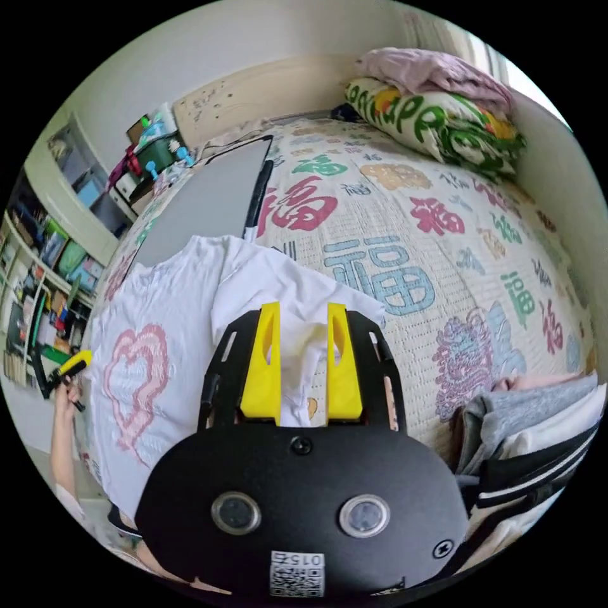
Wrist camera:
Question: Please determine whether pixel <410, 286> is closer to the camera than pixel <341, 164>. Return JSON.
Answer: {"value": true}

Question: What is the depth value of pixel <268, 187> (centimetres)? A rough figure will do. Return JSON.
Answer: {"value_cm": 52}

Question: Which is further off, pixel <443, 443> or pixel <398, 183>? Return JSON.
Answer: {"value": "pixel <398, 183>"}

